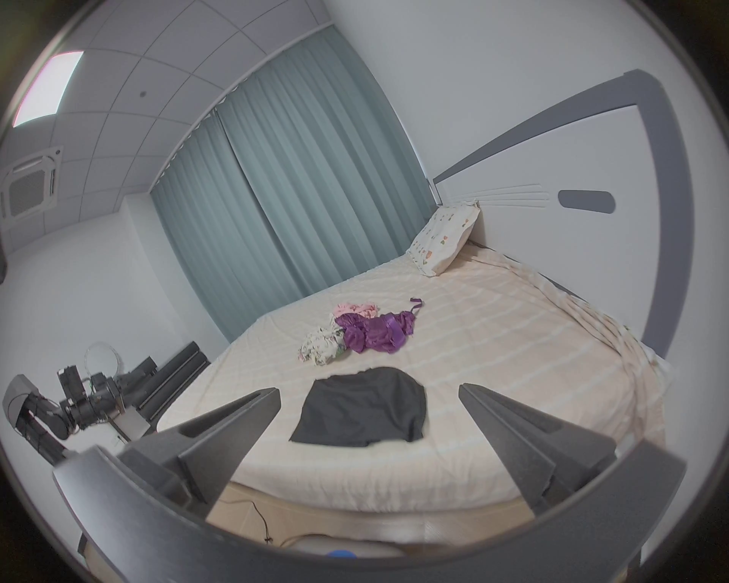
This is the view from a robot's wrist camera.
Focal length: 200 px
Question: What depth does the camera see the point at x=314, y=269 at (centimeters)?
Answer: approx. 203.8 cm

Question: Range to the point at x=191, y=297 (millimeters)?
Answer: approx. 2310 mm

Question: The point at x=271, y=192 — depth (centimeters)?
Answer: approx. 176.2 cm

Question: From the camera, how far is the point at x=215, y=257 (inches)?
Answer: approx. 83.5 in

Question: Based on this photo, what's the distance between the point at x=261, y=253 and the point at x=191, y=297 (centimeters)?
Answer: approx. 150.3 cm

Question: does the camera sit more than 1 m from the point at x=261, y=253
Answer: yes

